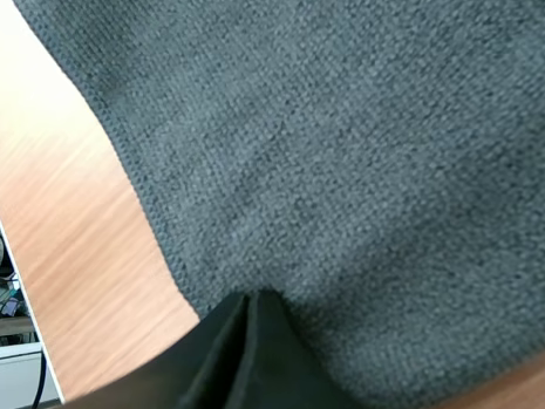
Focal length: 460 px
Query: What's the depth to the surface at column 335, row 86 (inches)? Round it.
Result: 5 inches or so.
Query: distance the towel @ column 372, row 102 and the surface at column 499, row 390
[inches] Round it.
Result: Estimated: 3 inches.
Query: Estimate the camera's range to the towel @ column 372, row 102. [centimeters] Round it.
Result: Roughly 12 centimeters.
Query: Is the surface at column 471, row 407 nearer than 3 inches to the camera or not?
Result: no
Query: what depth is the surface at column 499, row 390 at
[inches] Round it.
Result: The camera is 4 inches from the surface at column 499, row 390.
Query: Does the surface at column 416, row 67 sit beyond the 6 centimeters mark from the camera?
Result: yes
